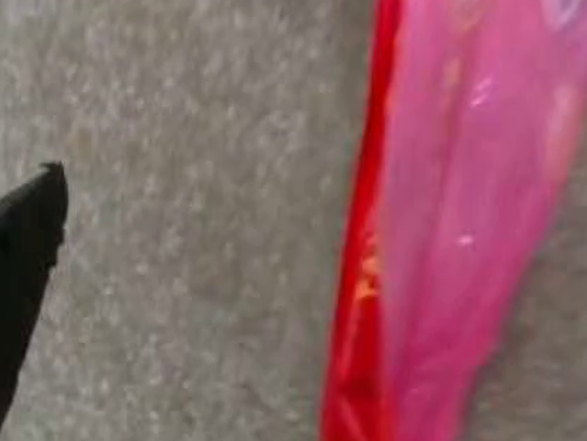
nearer of point (526, 144) and point (174, 27): Point (526, 144).
point (257, 123) depth value: 8.2 inches.
point (526, 144) / point (198, 335) distance: 4.4 inches.
point (87, 366) observed depth: 9.7 inches.
